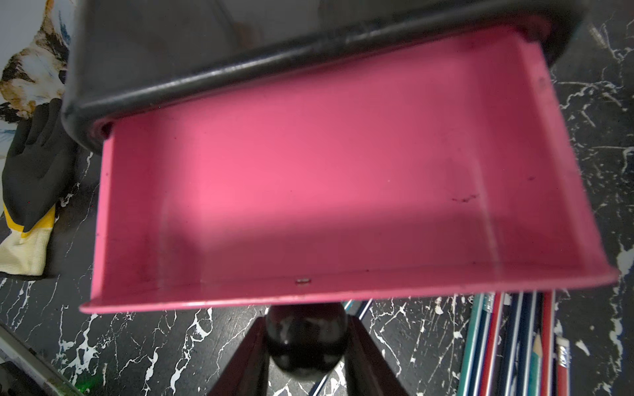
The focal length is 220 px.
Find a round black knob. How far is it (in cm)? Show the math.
Position in the image: (307, 330)
Opposite edges: (267, 344), (346, 340)
Size in pixels = √((346 − 267)² + (344 − 340)²) = 79 px
True size ≈ 2.7 cm
Distance from the camera = focal length × true size ÷ size in pixels = 220 × 2.7 ÷ 79 = 7.5 cm
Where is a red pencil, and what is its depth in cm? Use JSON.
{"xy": [498, 303], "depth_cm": 19.3}
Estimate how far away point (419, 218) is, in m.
0.096
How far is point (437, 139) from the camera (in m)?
0.098
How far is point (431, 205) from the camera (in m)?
0.096
